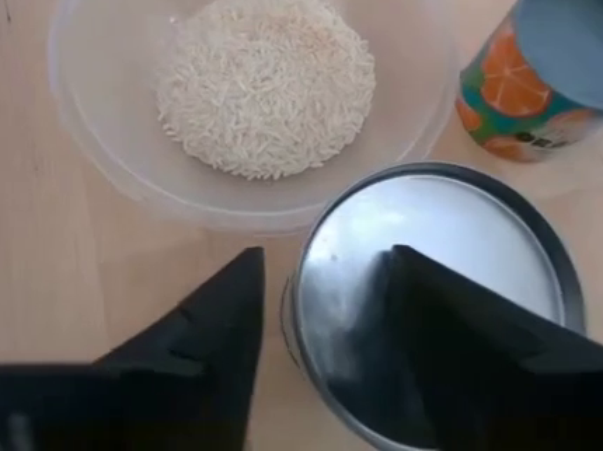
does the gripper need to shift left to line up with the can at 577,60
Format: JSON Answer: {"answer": false}
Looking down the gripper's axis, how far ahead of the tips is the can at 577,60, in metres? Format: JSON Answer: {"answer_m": 0.085}
